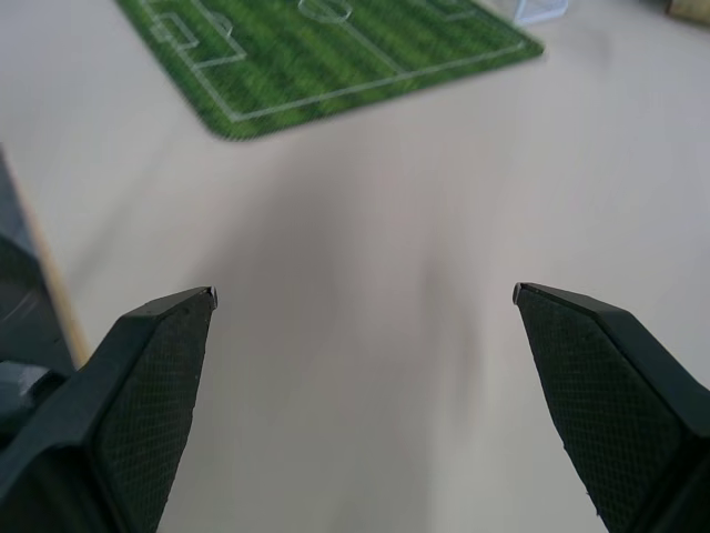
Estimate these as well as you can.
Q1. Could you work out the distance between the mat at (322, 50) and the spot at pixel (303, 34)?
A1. 2.0 centimetres.

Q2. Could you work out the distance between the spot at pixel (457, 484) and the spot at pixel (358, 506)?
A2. 2.9 centimetres.

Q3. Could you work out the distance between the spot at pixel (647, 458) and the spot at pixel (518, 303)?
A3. 4.8 centimetres.

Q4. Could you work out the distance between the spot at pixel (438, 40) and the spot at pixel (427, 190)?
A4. 15.3 centimetres.

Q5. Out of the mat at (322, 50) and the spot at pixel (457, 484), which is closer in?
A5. The spot at pixel (457, 484).

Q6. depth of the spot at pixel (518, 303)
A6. 10.5 centimetres.

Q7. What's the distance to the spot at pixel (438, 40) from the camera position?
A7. 29.2 centimetres.

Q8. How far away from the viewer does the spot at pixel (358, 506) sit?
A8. 11.3 centimetres.

